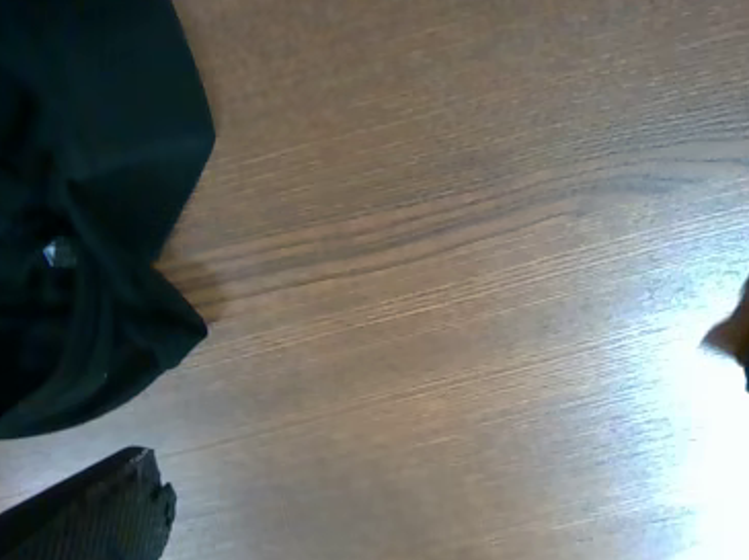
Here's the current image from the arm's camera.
The approach-axis offset between the TCP and the black garment at pixel (19, 128) is 8.6 inches.
To reach the black garment at pixel (19, 128), the hand has to go left.
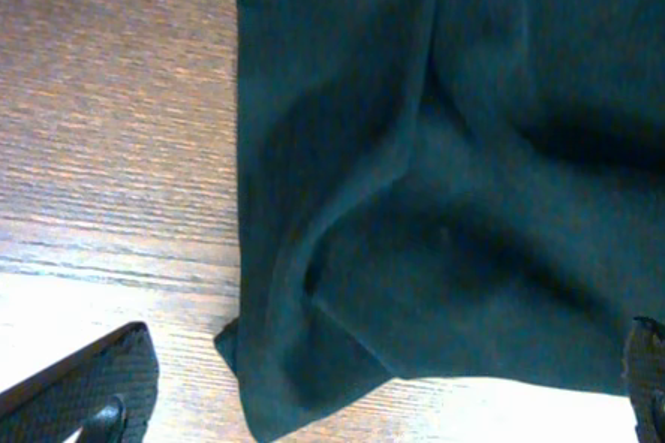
The approach-axis offset between the TCP and the large plain black fabric garment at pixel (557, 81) is 4.0 inches.
To reach the large plain black fabric garment, the hand has to go right.
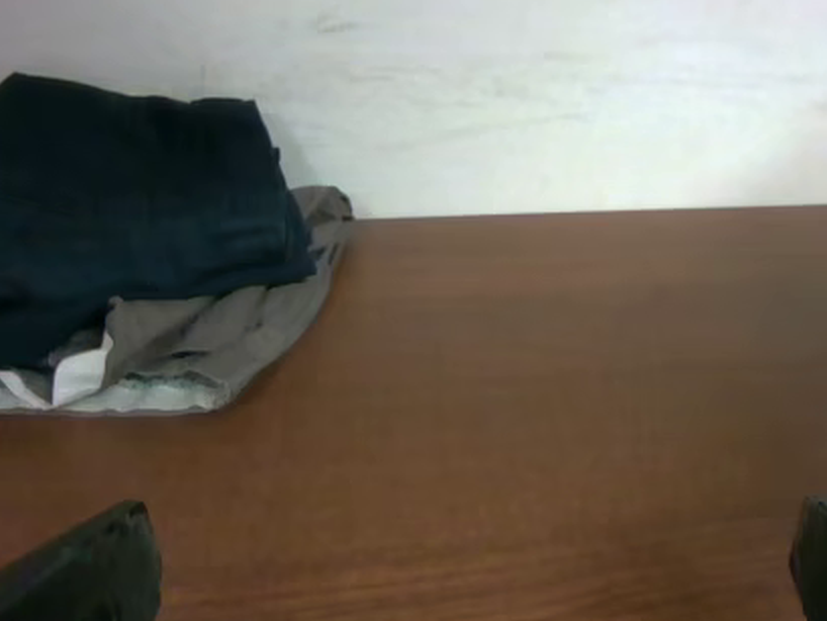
The approach-axis offset between the TCP and the black fabric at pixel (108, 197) is 14.3 inches.
To reach the black fabric, the hand has to go left.
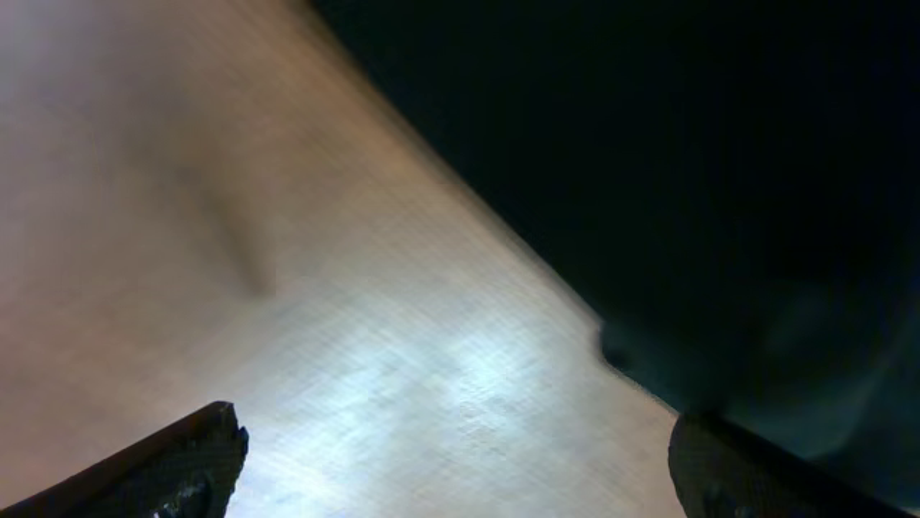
The approach-axis offset between the TCP and the large plain black fabric garment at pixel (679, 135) is 1.3 inches.
To reach the large plain black fabric garment, the hand has to go right.
